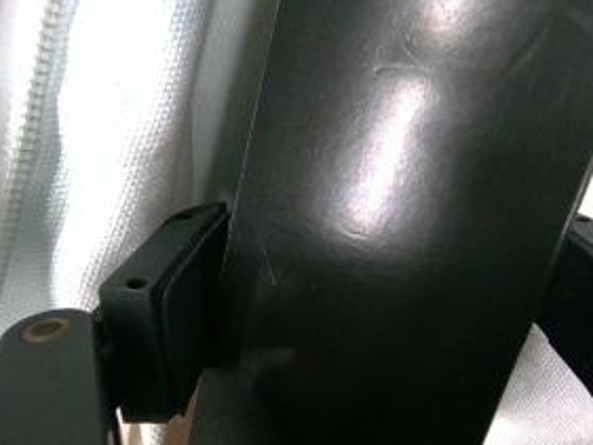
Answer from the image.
Find the distance between pixel (121, 55) and pixel (444, 287). (in mm)
Answer:
57 millimetres.
How far is pixel (577, 405) from me, looking through this camera (mm)?
Answer:
106 millimetres.
Checking: how far is the white woven fabric bag @ (5, 140) from my camera right now (mm)?
Answer:
69 millimetres.
What distance separates pixel (237, 155) from the camera (mm)?
Answer:
91 millimetres.
40 millimetres — is the glossy black rectangular box @ (429, 224) closer than that to the camera? (yes/no)
Answer:
No.
depth check: pixel (526, 357) vs pixel (121, 55), which is farther
Answer:
Pixel (526, 357).
